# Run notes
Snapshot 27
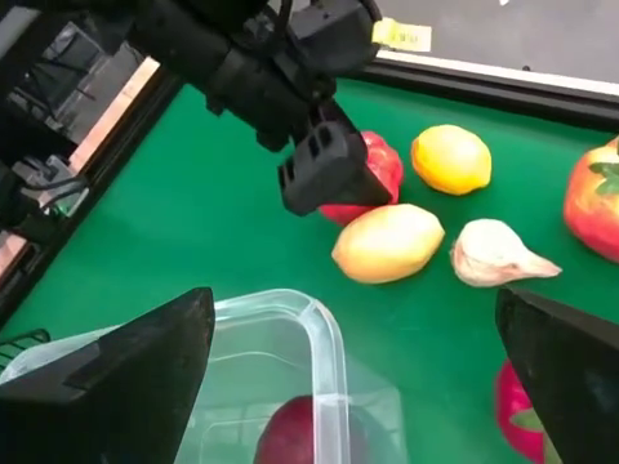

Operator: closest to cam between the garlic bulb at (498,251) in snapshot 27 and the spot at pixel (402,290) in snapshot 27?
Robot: the garlic bulb at (498,251) in snapshot 27
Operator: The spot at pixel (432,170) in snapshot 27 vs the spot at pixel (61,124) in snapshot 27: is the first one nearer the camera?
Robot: yes
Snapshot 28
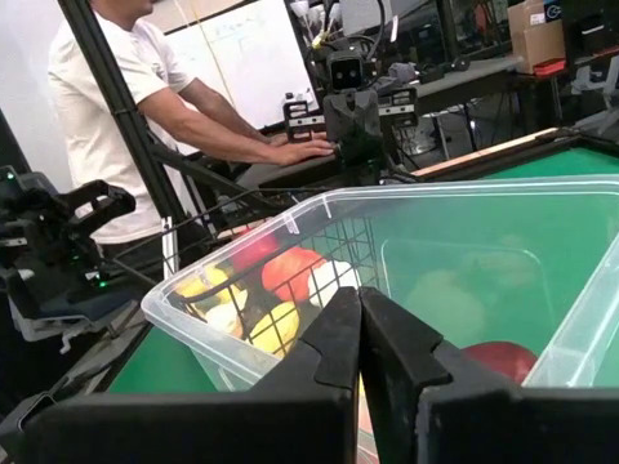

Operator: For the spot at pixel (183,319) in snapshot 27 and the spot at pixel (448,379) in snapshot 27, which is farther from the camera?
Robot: the spot at pixel (448,379) in snapshot 27
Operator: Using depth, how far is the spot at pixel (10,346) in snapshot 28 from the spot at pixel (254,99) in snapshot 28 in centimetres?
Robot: 238.7 centimetres
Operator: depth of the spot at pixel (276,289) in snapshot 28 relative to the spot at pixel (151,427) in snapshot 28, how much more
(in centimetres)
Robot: 30.6 centimetres
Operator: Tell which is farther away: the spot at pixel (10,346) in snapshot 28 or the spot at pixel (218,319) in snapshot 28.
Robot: the spot at pixel (10,346) in snapshot 28
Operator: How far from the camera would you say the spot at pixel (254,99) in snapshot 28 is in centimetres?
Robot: 348.0 centimetres
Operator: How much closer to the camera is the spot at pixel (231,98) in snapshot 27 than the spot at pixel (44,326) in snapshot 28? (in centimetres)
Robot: 192.4 centimetres
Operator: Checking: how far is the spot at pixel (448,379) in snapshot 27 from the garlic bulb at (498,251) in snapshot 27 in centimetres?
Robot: 9.4 centimetres
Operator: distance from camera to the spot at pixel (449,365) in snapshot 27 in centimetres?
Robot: 28.6 centimetres
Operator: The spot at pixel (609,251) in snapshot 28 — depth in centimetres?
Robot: 14.9 centimetres
